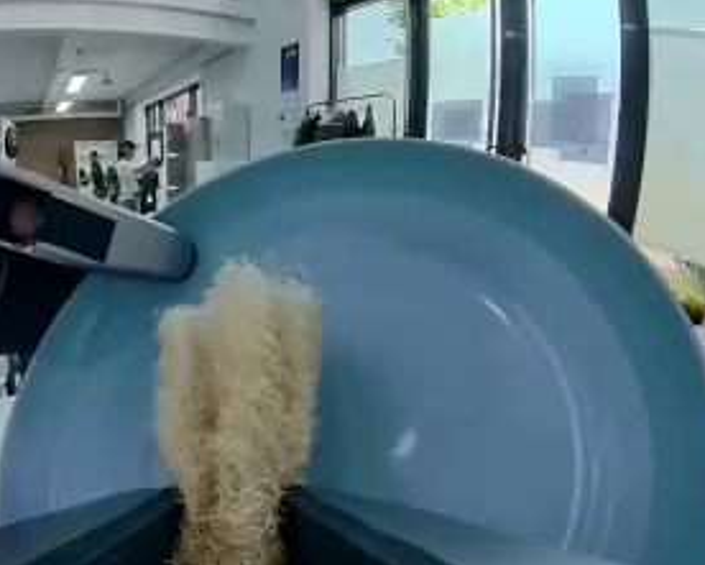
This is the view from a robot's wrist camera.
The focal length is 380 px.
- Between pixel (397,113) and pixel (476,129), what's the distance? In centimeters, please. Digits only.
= 66.9
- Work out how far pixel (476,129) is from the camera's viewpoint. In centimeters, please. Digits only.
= 278.1
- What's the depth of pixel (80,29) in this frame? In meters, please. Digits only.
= 2.604
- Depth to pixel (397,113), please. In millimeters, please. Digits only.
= 3105
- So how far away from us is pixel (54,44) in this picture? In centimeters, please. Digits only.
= 313.3
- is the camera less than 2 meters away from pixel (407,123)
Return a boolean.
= False
